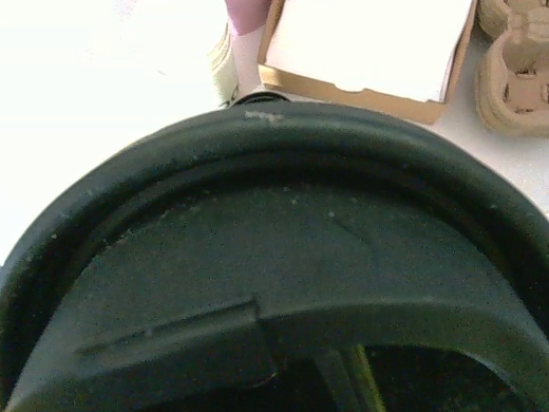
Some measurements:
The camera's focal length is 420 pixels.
Q1. Quick one: depth of pixel (3, 81)? In inches, please.
A1. 21.6 inches

Q2. Quick one: depth of pixel (349, 133)? In inches, please.
A2. 2.5 inches

Q3. Quick one: depth of pixel (280, 67)? In inches, please.
A3. 19.1 inches

